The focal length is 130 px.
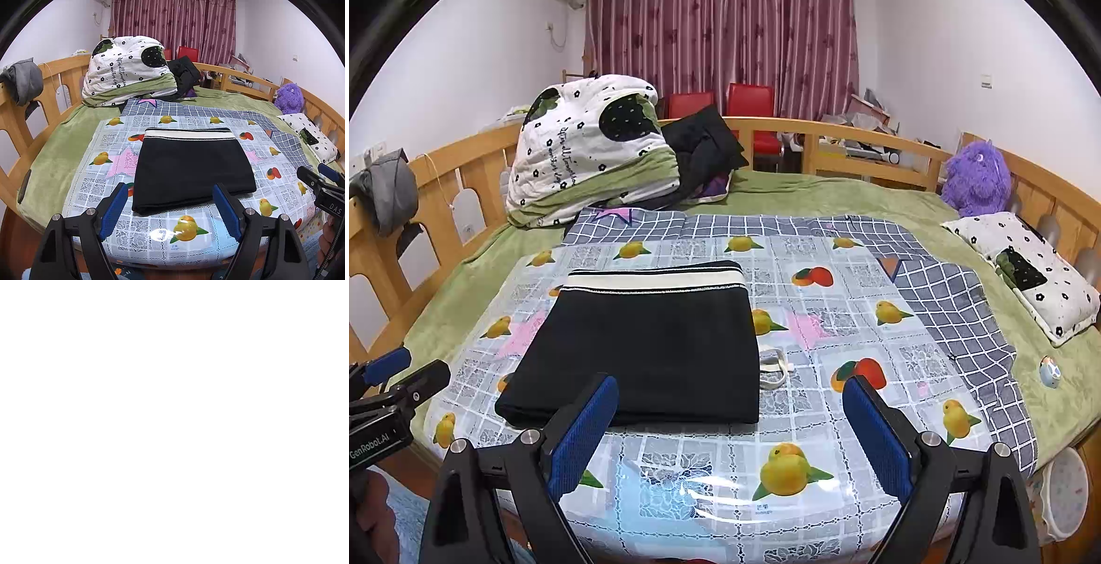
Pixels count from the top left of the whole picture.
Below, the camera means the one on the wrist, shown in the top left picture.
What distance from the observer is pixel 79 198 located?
28.1cm

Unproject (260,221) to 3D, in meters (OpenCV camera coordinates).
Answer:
(0.056, 0.045, 0.059)

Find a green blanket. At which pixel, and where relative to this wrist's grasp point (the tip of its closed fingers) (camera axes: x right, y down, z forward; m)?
[58, 150], offset (-0.469, -0.030, 0.279)

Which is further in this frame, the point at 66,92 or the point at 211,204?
the point at 66,92

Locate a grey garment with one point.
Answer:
(23, 79)

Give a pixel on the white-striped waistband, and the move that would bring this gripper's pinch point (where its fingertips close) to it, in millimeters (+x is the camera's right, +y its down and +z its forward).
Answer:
(187,134), offset (59, -88, 314)

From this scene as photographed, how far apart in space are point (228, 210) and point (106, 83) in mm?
883

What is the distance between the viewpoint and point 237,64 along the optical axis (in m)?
1.73

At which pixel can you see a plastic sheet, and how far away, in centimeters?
[150, 234], 24.0 centimeters

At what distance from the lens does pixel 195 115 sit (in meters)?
0.69

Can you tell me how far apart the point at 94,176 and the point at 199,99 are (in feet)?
2.76

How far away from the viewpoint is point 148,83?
0.71 m

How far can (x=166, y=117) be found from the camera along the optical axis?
0.62 metres

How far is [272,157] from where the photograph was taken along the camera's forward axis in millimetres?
461

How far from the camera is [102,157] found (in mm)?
415

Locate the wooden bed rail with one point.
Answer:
(13, 120)

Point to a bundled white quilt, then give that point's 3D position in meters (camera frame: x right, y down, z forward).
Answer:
(124, 68), at (-0.269, -0.480, 0.653)

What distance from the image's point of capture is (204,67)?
1.00 metres

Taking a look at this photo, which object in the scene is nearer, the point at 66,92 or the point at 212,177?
the point at 212,177

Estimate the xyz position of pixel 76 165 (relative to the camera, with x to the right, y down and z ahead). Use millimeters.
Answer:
(-321, 54, 370)

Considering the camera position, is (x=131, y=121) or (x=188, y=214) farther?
(x=131, y=121)

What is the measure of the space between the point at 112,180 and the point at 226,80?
126.3cm

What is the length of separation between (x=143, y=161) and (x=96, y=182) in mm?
154
